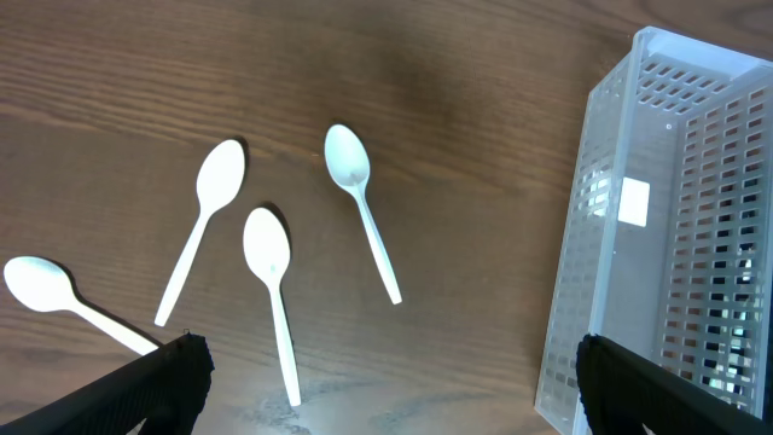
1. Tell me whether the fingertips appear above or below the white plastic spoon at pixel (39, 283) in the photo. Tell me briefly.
In the photo, the fingertips are below the white plastic spoon at pixel (39, 283).
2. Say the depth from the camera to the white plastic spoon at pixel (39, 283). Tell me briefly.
Roughly 32.3cm from the viewpoint.
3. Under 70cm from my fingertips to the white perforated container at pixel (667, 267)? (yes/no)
Yes
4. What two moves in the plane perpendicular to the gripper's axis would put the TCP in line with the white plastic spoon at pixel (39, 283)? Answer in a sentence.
You'd move 29.2cm left and 11.8cm down.
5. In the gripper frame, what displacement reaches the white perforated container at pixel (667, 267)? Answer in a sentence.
Move 26.8cm right, 13.5cm down and 24.6cm forward.
